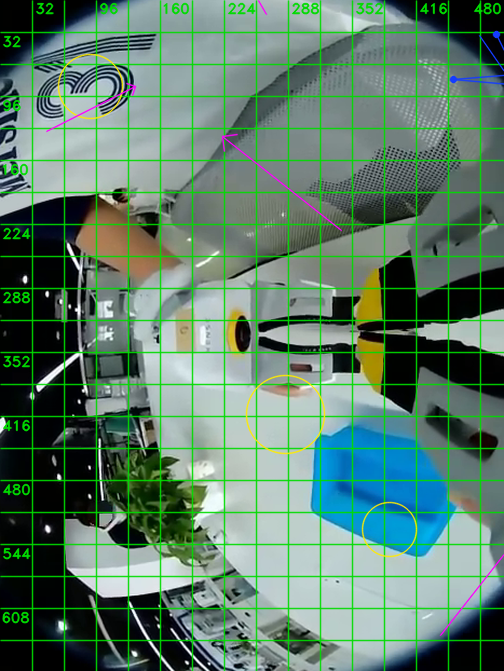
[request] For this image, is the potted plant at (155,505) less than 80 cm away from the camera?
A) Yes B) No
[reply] A
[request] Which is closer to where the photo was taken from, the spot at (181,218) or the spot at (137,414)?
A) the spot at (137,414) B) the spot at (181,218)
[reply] B
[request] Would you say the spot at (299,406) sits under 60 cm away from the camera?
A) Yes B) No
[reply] A
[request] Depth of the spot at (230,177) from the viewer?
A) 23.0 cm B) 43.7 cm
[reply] A
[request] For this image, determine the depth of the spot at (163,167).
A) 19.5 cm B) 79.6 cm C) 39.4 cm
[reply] A
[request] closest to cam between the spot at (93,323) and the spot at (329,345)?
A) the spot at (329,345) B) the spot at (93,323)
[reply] A
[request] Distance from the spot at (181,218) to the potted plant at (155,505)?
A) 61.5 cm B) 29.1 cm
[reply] A
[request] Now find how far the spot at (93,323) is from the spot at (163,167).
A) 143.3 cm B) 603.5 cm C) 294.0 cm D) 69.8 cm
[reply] B
